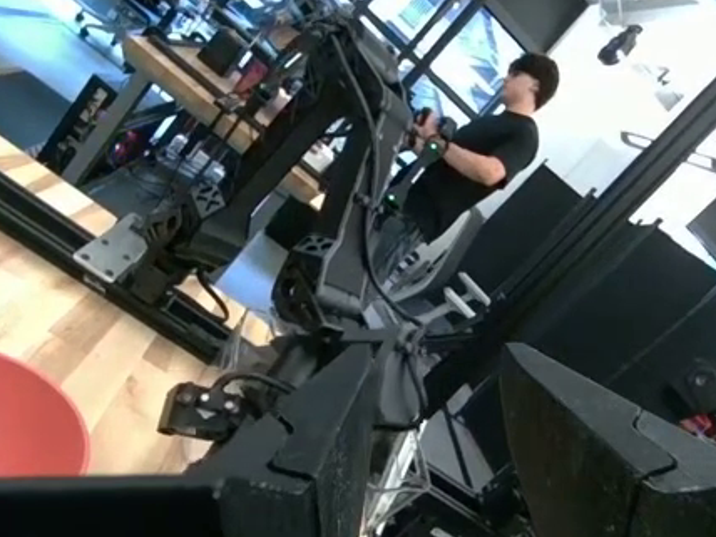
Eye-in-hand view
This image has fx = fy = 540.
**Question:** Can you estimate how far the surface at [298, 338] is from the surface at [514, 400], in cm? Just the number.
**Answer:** 38.6

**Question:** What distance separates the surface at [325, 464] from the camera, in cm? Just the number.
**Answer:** 6.2

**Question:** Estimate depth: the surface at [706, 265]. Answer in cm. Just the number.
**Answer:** 260.2

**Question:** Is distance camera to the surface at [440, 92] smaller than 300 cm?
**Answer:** no

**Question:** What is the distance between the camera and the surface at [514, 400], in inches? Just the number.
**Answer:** 3.7

